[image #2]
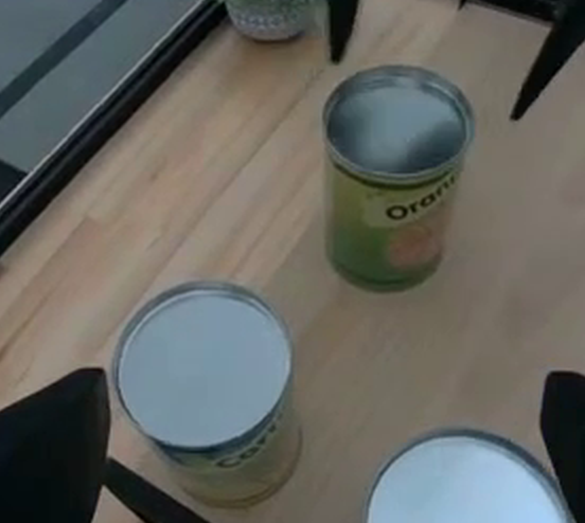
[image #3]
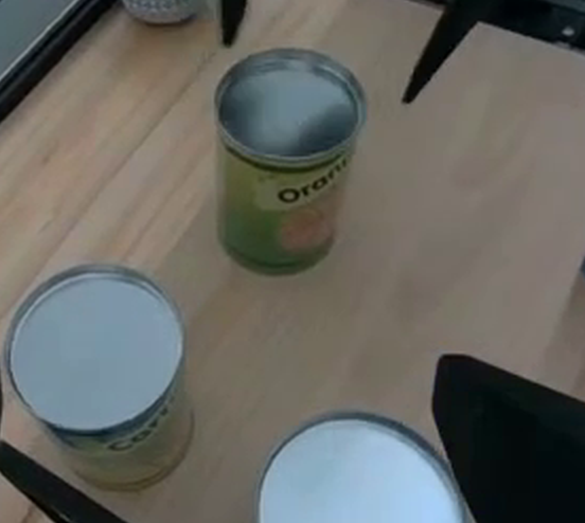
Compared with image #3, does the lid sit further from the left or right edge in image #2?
Left.
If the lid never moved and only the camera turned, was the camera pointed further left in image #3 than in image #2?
No.
